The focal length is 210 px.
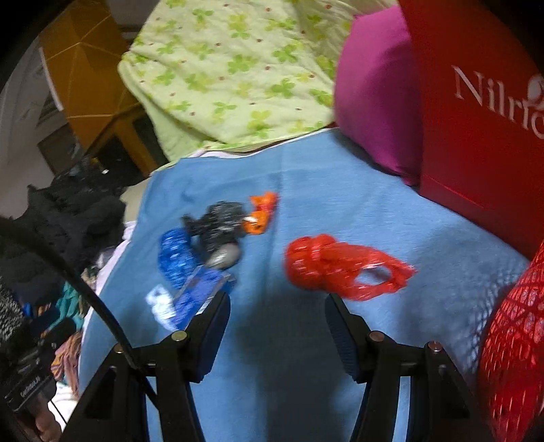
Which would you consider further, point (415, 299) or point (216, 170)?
point (216, 170)

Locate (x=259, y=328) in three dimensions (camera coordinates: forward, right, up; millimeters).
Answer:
(209, -17, -94)

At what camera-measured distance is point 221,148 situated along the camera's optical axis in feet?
2.157

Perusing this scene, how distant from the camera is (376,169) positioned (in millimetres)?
324

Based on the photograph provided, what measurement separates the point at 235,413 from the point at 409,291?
212 mm

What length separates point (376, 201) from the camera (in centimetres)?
26.8

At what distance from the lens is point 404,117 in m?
0.214

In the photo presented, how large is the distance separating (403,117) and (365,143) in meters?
0.109

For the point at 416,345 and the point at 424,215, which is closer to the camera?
the point at 416,345

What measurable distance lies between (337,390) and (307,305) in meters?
0.094

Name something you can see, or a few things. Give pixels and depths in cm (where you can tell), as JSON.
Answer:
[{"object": "red mesh basket", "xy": [513, 340]}, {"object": "red plastic bag", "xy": [340, 268], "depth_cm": 17.5}, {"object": "red paper bag", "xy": [476, 112]}]

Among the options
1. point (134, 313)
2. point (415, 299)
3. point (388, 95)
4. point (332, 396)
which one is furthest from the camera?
point (134, 313)

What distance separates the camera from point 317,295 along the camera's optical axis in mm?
211

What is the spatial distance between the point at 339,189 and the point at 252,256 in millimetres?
174

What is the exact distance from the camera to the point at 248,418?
0.142 metres

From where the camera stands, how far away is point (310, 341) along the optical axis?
180 mm

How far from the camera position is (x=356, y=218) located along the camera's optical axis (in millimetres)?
263

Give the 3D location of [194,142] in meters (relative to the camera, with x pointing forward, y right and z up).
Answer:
(0.872, -0.385, 0.467)
